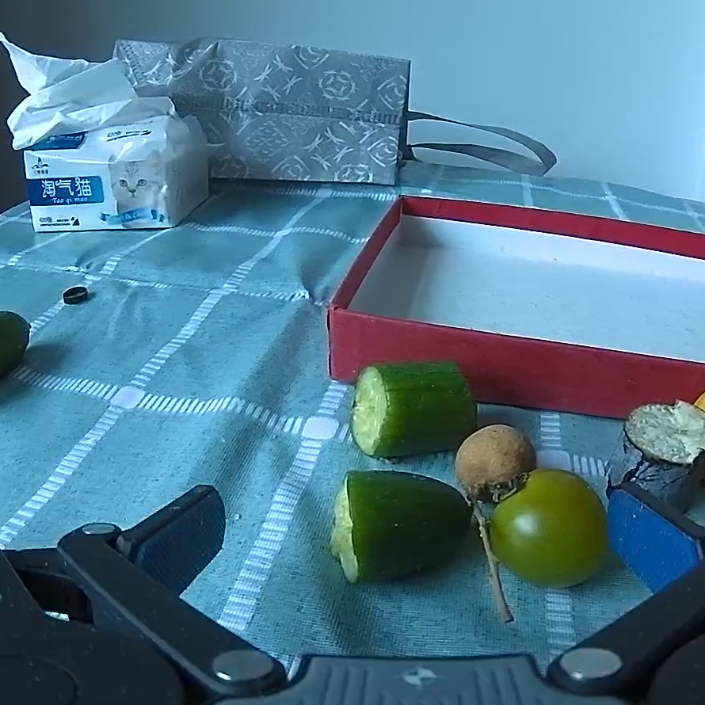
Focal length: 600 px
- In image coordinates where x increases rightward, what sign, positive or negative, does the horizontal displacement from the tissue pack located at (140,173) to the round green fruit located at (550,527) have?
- positive
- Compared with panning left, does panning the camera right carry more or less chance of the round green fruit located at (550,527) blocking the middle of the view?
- more
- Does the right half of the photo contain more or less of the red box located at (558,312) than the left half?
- more
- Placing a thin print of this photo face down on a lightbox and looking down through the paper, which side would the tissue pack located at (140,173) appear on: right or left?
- right
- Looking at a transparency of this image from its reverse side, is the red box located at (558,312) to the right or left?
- left
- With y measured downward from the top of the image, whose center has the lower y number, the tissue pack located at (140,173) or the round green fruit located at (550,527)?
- the tissue pack
